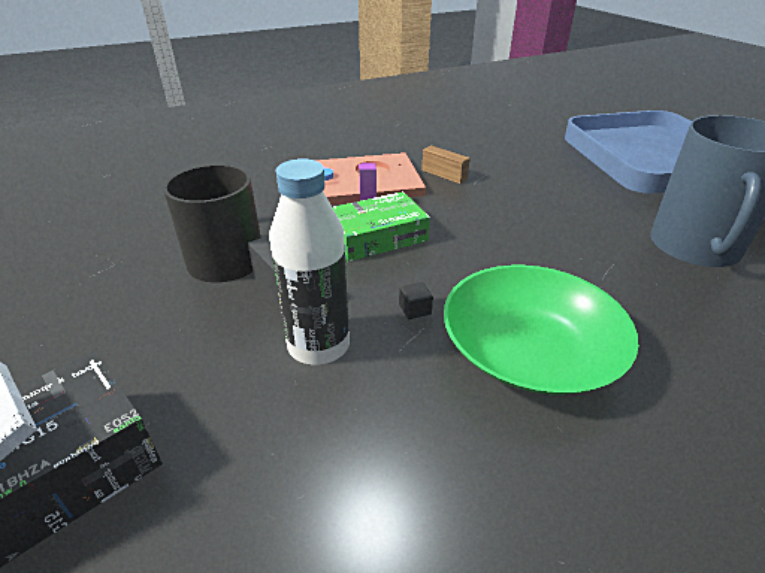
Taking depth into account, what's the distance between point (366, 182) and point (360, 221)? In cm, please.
7.8 cm
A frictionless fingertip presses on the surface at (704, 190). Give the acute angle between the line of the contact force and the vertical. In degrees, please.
89°
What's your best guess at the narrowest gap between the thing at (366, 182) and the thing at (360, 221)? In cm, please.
2.5 cm
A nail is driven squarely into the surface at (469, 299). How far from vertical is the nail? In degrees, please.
48°
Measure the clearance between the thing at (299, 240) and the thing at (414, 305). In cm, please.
5.3 cm
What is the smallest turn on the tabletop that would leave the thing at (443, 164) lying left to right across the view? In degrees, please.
41°
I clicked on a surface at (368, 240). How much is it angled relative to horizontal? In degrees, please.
89°
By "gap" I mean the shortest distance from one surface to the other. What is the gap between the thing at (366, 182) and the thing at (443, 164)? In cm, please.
10.7 cm
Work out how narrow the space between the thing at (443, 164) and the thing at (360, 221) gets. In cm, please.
10.7 cm
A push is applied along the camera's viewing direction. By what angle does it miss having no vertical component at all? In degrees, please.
38°
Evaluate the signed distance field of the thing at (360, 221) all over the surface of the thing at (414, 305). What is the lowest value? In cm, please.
8.1 cm
